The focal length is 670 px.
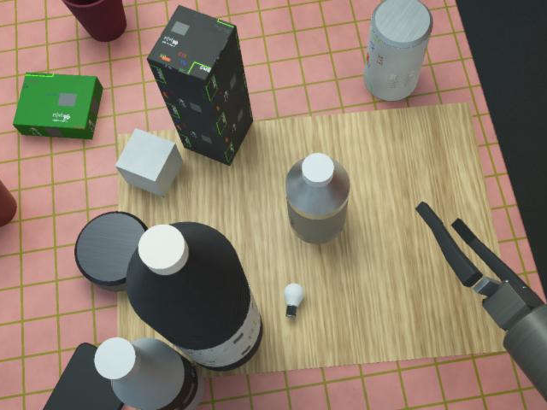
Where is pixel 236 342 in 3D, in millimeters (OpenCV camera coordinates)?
(-33, 123, 598)

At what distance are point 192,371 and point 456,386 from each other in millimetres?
274

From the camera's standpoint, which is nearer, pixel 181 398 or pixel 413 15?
pixel 181 398

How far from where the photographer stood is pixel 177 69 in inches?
24.27

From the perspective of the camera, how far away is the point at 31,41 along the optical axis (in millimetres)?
872

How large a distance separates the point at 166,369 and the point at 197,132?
0.283m

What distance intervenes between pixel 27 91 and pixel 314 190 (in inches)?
15.51

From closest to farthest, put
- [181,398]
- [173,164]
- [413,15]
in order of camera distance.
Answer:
[181,398] < [413,15] < [173,164]

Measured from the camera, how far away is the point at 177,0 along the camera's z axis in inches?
34.72

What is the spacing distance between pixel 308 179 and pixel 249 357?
0.678 feet

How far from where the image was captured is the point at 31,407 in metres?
0.710

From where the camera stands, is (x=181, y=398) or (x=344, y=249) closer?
(x=181, y=398)

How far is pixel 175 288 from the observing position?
0.458 m

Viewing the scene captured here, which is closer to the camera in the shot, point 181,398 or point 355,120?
point 181,398

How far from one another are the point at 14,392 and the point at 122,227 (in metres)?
0.207

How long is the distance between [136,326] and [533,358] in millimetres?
409

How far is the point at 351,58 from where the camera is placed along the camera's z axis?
32.94 inches

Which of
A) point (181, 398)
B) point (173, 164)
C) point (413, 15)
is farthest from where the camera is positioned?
point (173, 164)

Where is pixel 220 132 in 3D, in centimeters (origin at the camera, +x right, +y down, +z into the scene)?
(-5.7, -7.6, 70.9)

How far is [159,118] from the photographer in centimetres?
82.2

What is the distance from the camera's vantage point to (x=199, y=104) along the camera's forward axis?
0.666 m

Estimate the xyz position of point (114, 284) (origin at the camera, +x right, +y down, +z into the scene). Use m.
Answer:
(-0.170, 0.085, 0.717)

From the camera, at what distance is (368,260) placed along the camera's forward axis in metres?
0.743
